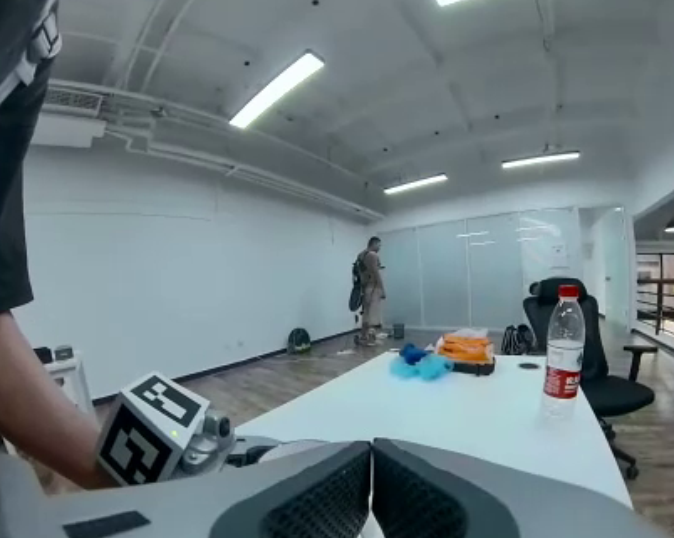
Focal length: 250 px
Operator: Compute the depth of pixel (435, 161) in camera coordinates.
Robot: 5.03 metres.
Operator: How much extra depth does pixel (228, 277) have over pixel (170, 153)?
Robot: 0.86 metres.
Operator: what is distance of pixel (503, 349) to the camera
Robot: 2.81 metres.
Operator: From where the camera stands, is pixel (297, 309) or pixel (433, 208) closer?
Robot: Pixel (297, 309).
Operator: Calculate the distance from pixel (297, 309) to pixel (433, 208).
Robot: 3.60 metres.
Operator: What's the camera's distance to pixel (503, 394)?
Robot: 0.42 metres.
